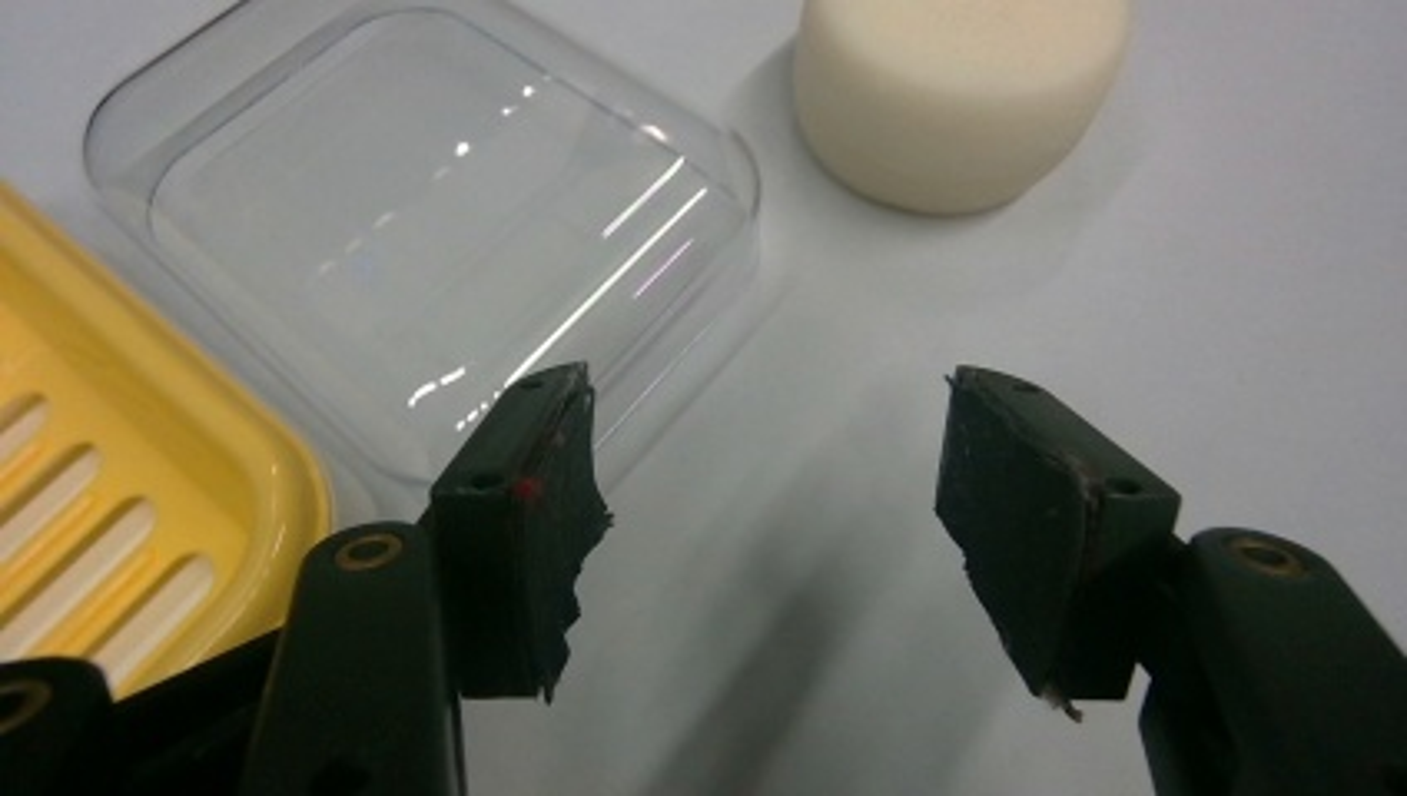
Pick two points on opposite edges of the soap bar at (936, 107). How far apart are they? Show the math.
True size ≈ 5.9 cm
Opposite edges: (794, 107), (1100, 107)
Size in the image = 1100 - 794 = 306 px
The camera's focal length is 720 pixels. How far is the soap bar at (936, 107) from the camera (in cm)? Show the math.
Distance from the camera = focal length × true size / size in the image = 720 × 5.9 / 306 = 13.9 cm
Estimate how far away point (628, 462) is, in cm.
14.3
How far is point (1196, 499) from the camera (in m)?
0.135
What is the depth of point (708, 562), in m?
0.135
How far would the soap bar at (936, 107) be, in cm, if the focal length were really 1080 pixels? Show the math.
Distance from the camera = focal length × true size / size in the image = 1080 × 5.9 / 306 = 20.8 cm
